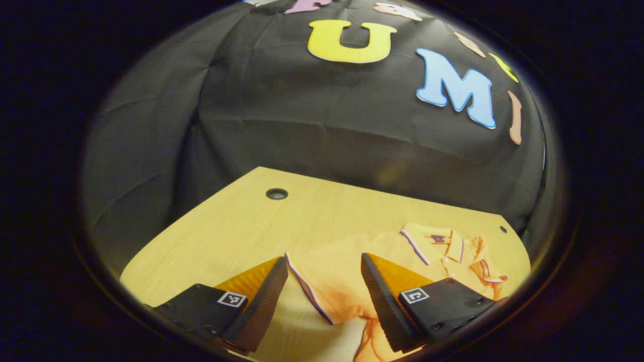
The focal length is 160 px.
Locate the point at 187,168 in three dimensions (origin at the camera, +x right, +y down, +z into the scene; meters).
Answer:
(-0.674, -0.094, 0.594)

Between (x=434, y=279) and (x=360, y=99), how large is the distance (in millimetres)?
585

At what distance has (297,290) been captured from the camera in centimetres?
17.3

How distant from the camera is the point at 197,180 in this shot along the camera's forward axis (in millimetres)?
672

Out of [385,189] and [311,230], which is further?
[385,189]

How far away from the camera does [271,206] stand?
360 millimetres

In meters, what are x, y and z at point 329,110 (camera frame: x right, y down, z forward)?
(0.025, -0.281, 0.487)

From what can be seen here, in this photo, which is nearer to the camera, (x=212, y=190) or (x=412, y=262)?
(x=412, y=262)

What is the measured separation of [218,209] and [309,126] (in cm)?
40.8

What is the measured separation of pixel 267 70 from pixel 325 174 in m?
0.533

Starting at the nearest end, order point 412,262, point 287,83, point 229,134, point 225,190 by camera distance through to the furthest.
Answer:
point 412,262
point 225,190
point 287,83
point 229,134

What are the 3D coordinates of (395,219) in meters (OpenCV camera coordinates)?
(0.188, 0.102, 0.377)

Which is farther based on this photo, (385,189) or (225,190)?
(385,189)

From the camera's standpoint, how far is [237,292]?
71 millimetres

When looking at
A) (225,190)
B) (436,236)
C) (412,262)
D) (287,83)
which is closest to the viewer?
(412,262)

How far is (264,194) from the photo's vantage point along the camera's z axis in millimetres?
397

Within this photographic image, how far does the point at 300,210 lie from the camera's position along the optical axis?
36.3 centimetres

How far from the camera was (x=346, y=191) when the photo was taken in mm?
479

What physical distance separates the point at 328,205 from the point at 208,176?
25.57 inches

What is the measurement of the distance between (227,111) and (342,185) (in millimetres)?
584

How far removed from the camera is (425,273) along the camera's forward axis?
210 mm

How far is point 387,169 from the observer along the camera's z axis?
525mm

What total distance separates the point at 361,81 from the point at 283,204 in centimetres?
50.6
